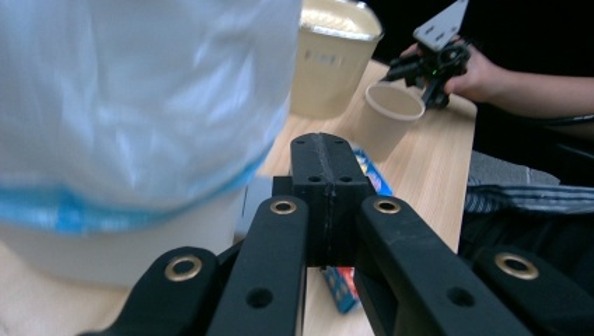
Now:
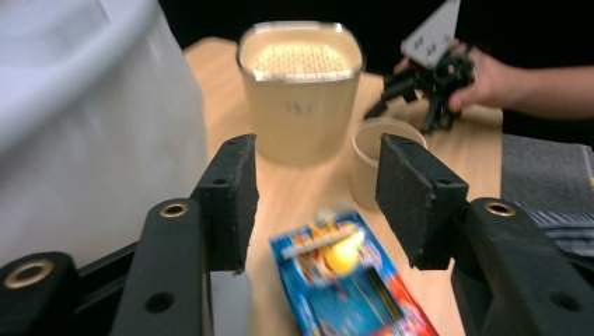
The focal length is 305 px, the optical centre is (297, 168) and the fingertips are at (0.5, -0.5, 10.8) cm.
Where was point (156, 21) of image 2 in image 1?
out of view
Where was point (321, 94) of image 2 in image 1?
[341, 50]
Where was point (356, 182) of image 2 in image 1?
[361, 133]
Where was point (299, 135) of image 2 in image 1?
[315, 85]
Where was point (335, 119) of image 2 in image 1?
[348, 79]
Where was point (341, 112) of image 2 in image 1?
[355, 73]
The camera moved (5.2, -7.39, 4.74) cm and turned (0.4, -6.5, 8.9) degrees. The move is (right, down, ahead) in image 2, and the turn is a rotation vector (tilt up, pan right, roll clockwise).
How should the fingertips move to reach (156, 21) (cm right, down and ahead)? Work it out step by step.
Same point in image 1: out of view, so can't triangulate
Estimated depth: about 11.4 cm
Right of the camera = (x - centre x) * depth / focal length = (156 - 297) * 11.4 / 305 = -5.3 cm
Down from the camera = (y - centre y) * depth / focal length = (21 - 168) * 11.4 / 305 = -5.5 cm
Offset = (right, down, depth) - fingertips = (-5.3, -5.5, 11.4) - (0.5, -0.5, 10.8) = (-5.8, -5.0, 0.6) cm
Between the fingers? no
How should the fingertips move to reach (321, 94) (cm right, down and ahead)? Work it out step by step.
Same point in image 1: (341, 50)
Lens distortion: small
With the camera's turn undone = (341, 50) rotated by (-0.4, 6.5, -8.9) degrees = (358, 42)
Shift in y = 42 - 94 = -52 px
Pixels from centre = 42 - 168 = -126 px
Depth = (focal length * move down - pixels from centre * move ahead) / shift = (305 * (-7.39) - (-126) * 4.74) / (-52) = (-2253.95 - (-597.24)) / (-52) = -1656.71 / (-52) = 31.9 cm
Right of the camera = (x - centre x) * depth / focal length = (321 - 297) * 31.9 / 305 = 2.5 cm
Down from the camera = (y - centre y) * depth / focal length = (94 - 168) * 31.9 / 305 = -7.7 cm
Offset = (right, down, depth) - fingertips = (2.5, -7.7, 31.9) - (0.5, -0.5, 10.8) = (2.0, -7.2, 21.1) cm
Between the fingers? no
